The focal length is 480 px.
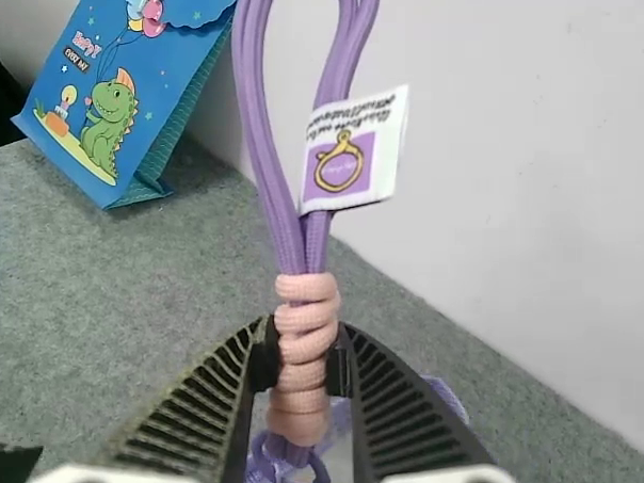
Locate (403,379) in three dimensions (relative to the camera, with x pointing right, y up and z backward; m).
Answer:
(0.017, -0.029, -0.101)

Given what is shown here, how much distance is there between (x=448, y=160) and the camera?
41.6 cm

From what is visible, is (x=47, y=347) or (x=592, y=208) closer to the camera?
(x=592, y=208)

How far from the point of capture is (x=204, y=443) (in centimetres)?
8.5

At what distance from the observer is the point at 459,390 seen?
0.44 metres

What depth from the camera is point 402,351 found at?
457mm

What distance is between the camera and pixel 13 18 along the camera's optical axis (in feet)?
2.60

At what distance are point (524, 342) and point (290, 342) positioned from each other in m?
0.39

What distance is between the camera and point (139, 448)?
83 mm

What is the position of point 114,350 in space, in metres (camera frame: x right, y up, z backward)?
(-0.176, -0.092, -0.415)

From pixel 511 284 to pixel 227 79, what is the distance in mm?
375

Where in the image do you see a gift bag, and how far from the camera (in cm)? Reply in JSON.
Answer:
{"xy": [116, 96], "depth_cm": 53.0}

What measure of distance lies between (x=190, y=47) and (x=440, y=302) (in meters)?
0.36

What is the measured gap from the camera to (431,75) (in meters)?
0.39

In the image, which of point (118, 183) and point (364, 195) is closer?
point (364, 195)

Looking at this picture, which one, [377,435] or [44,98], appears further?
[44,98]

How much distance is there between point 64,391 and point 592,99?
1.462ft

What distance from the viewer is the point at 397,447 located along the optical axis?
8.6cm
